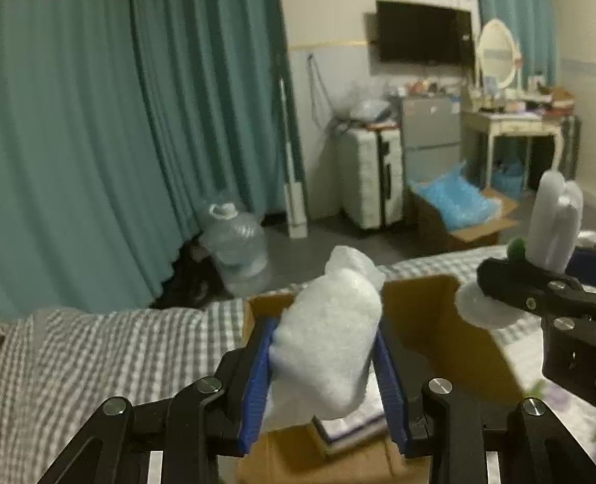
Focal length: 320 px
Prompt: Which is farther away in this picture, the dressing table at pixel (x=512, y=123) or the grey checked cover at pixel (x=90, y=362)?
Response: dressing table

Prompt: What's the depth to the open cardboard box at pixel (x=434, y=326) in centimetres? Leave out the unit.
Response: 33.1

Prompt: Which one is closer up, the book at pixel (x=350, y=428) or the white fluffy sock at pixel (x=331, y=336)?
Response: white fluffy sock

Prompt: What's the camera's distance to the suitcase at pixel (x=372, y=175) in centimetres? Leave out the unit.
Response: 166.0

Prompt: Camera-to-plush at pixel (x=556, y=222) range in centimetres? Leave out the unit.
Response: 9.1

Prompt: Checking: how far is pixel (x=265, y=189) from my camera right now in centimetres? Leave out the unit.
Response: 208.0

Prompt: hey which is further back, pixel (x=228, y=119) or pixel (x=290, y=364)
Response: pixel (x=228, y=119)

